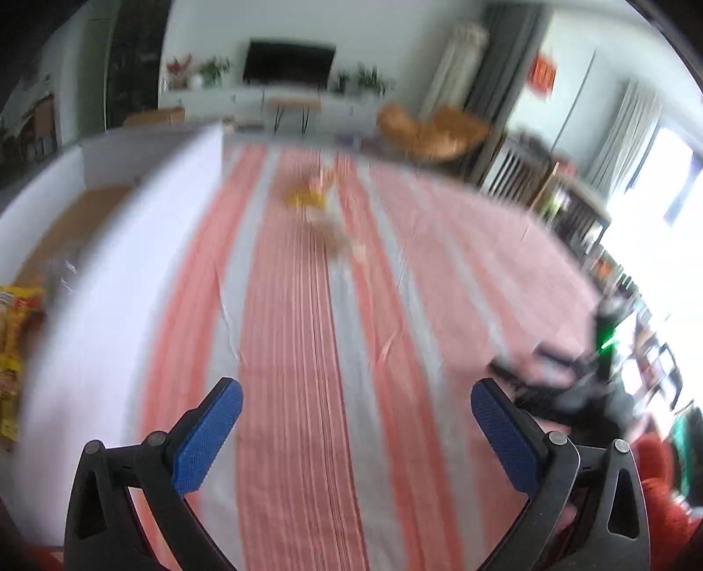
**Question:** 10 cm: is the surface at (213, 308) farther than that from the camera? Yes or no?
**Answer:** yes

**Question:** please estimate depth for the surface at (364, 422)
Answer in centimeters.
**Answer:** 20.4

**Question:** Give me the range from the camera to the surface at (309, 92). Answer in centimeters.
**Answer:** 201.9

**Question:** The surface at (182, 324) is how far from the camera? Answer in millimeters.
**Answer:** 214

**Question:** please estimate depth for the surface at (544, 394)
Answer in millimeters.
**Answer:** 186

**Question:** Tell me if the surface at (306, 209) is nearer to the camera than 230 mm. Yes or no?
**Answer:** no

